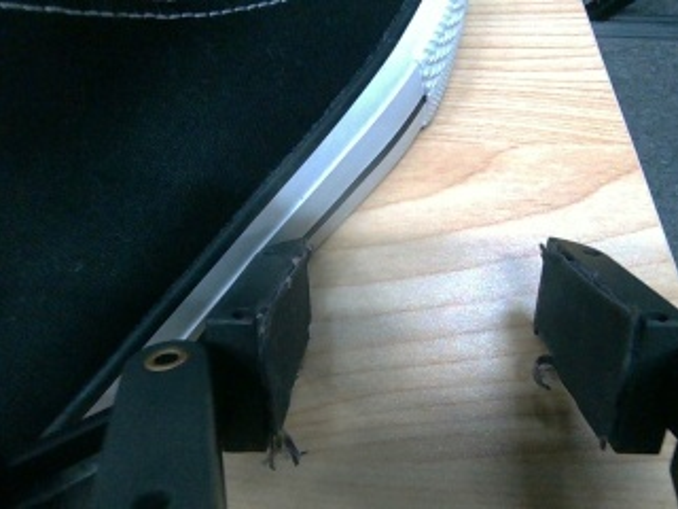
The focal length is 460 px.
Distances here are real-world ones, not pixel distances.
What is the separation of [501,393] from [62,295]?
8.8cm

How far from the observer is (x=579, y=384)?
7.5 cm

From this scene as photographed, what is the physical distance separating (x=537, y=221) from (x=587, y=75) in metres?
0.065

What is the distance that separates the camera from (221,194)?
0.096 meters

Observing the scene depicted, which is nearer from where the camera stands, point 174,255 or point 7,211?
point 7,211

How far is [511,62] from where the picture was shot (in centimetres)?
15.1

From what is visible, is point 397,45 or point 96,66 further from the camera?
point 397,45

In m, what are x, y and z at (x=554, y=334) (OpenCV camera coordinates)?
(0.041, 0.015, 0.084)

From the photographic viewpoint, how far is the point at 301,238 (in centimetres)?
11.4

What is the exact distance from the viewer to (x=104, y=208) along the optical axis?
0.082 meters

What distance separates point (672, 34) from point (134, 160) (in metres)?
1.406

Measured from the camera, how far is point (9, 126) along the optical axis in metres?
0.066

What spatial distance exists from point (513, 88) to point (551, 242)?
0.256 ft

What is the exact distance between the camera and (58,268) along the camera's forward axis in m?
0.081

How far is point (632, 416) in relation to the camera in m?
0.066

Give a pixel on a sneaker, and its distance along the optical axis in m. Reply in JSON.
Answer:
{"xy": [143, 160], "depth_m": 0.083}

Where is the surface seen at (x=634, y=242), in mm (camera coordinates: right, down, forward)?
(77, -3, 114)

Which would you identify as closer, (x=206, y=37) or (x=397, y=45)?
(x=206, y=37)
